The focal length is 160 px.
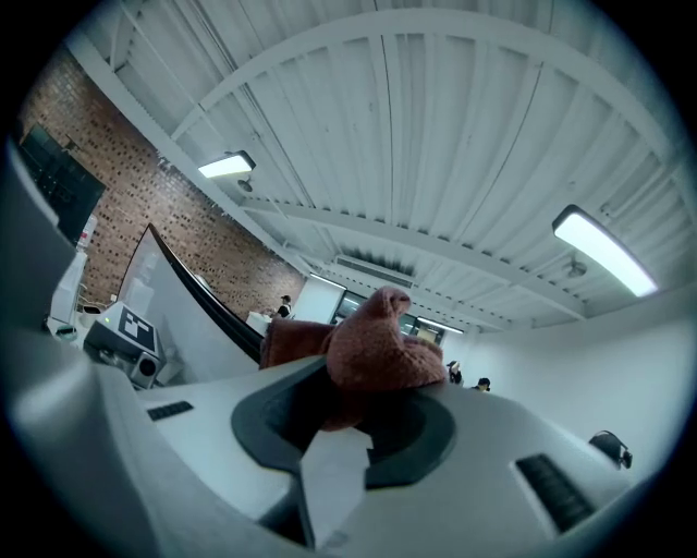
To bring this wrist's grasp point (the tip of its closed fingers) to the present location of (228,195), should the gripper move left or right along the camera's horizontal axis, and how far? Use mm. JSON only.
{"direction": "left", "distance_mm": 2081}

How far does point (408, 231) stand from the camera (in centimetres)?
168.1

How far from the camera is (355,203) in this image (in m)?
1.701

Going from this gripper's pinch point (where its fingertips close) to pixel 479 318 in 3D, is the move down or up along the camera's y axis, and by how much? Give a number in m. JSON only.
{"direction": "down", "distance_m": 0.767}

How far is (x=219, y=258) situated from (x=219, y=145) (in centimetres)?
197.0

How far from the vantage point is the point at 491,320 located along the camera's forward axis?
8.488 feet

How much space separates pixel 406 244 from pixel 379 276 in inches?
38.84

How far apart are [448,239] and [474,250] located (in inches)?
12.11

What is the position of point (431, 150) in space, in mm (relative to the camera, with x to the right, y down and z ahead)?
(554, -816, 824)

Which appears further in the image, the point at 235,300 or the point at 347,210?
the point at 235,300

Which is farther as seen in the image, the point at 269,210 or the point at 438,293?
the point at 438,293

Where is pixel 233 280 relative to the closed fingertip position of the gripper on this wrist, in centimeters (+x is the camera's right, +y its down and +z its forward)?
(-236.8, 1.1, 296.5)

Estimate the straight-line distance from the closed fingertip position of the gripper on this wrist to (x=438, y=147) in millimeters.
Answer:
1245

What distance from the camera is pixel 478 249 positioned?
1.404m

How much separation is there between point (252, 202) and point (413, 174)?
2.746m

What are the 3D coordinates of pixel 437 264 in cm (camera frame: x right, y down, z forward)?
(125.3, -18.3, 206.5)

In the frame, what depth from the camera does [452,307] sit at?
288.5 centimetres

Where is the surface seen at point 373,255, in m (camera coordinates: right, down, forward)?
(0.467, -0.379, 2.764)

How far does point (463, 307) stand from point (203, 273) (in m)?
4.990

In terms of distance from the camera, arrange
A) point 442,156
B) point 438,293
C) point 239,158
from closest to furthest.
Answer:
1. point 442,156
2. point 239,158
3. point 438,293

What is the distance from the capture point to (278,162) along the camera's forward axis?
1.502m

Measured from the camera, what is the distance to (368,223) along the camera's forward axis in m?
1.830

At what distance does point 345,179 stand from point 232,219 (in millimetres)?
2451

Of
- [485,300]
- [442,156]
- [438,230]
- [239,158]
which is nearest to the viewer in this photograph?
[442,156]

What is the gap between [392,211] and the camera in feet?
5.122

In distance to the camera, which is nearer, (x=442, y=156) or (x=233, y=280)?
(x=442, y=156)

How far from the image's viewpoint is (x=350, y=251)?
3024 mm
